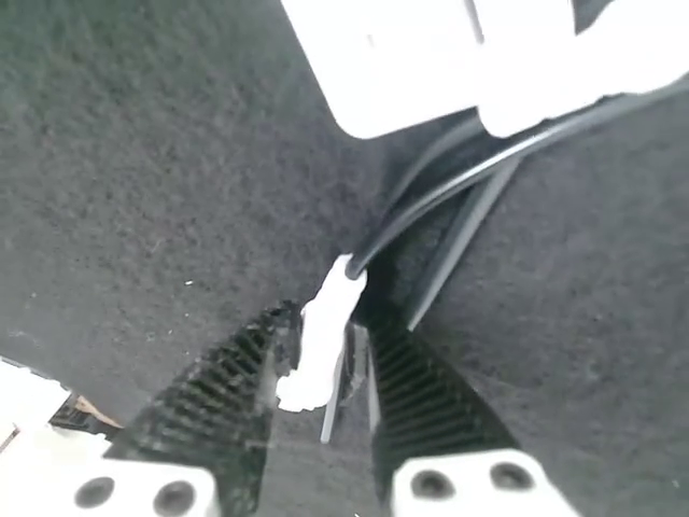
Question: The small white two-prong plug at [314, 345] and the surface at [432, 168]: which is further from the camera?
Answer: the small white two-prong plug at [314, 345]

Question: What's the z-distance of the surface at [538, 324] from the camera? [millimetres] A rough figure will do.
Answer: 108 mm

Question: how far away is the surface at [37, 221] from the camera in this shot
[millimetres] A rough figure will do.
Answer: 144 mm

